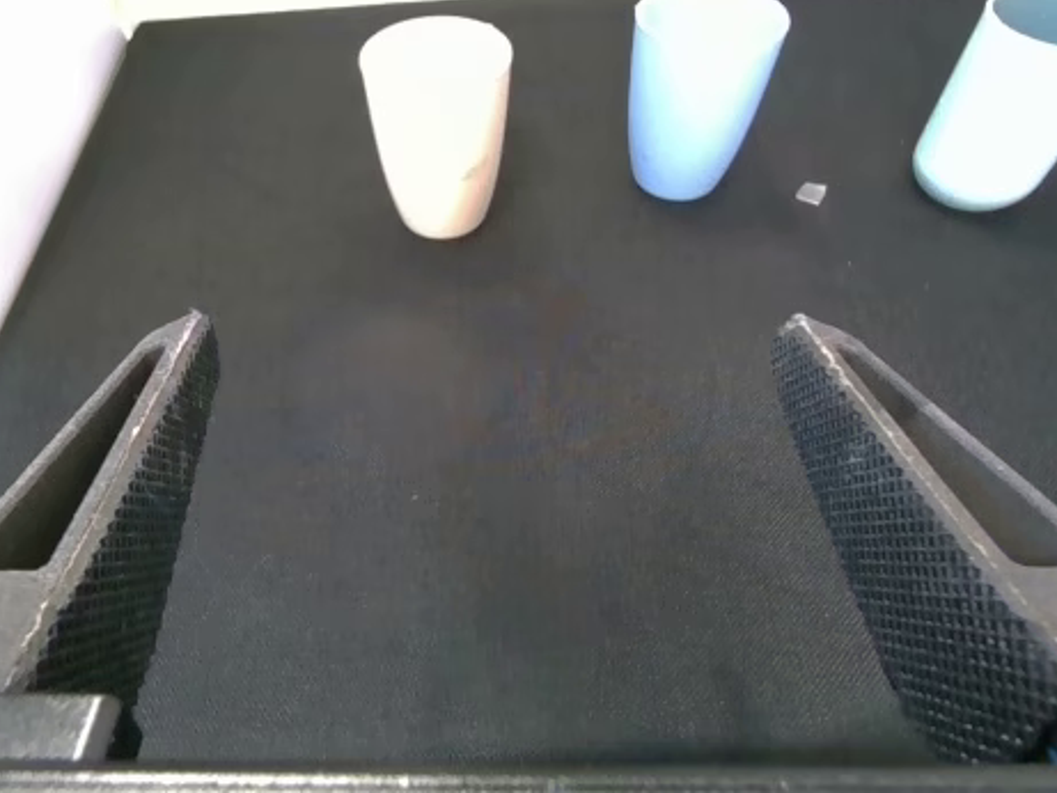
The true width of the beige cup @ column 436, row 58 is 67 millimetres.
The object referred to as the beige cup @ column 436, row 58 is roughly 118 millimetres long.
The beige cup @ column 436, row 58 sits 412 millimetres from the camera.
